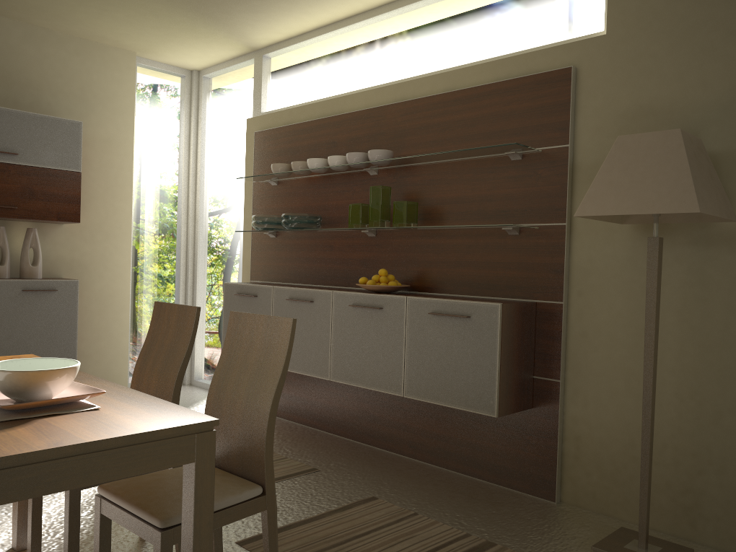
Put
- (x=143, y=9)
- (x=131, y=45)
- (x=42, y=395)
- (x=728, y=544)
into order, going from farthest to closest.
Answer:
(x=131, y=45) > (x=143, y=9) > (x=728, y=544) > (x=42, y=395)

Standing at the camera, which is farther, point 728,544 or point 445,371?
point 445,371

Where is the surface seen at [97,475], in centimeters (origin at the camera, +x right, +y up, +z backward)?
(-62, -45, -145)

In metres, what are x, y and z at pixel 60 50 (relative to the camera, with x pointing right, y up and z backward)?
(-2.47, 1.81, -5.14)

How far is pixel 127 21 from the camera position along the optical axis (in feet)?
16.0

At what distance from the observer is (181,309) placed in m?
2.63

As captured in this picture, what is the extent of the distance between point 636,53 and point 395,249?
1.77 m

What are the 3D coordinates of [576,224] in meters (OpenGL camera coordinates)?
(1.08, 0.26, -3.29)

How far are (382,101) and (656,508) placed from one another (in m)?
2.88

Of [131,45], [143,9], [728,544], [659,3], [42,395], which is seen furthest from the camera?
[131,45]

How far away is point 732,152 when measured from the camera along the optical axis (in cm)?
279

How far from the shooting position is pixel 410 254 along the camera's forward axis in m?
4.03

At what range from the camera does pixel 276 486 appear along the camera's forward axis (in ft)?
11.3

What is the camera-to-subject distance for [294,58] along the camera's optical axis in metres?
5.11

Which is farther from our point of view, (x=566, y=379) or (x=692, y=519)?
(x=566, y=379)

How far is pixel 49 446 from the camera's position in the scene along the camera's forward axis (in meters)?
1.39

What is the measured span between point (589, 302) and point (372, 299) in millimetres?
1216

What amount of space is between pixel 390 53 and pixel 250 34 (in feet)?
4.41

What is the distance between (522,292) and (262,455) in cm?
188

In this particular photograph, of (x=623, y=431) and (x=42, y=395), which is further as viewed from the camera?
(x=623, y=431)

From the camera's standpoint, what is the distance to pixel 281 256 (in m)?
4.94

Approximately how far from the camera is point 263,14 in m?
4.65

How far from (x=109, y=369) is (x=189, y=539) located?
14.0 ft
